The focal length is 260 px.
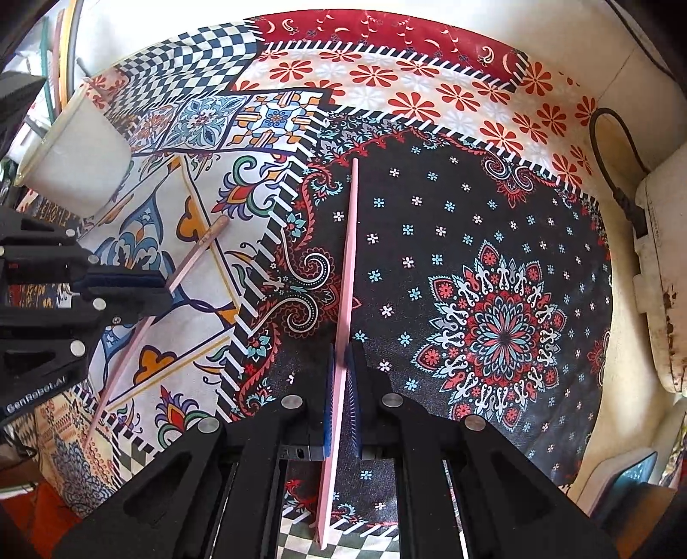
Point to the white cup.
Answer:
(72,158)

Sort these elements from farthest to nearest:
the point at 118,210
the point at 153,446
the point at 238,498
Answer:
the point at 118,210, the point at 153,446, the point at 238,498

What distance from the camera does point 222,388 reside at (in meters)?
0.125

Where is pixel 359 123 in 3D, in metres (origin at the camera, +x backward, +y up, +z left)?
(-0.158, 0.111, -0.016)

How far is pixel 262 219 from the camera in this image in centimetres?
14.5

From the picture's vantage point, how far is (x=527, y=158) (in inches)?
5.91

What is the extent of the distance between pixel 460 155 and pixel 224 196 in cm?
15.8

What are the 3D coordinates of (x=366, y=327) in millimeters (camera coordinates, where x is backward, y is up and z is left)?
(-129, -21, -15)

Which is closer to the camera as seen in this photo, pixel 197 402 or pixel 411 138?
pixel 197 402

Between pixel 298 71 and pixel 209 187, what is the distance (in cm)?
13.4

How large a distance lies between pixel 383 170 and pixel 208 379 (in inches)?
6.19

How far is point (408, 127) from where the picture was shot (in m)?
0.157

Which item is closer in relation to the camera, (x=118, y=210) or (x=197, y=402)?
(x=197, y=402)

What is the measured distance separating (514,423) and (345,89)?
0.257 meters

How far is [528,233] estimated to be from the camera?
13.7cm

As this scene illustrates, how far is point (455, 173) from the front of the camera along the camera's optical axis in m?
0.147

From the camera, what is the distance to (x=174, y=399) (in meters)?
0.124

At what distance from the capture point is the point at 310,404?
79 mm
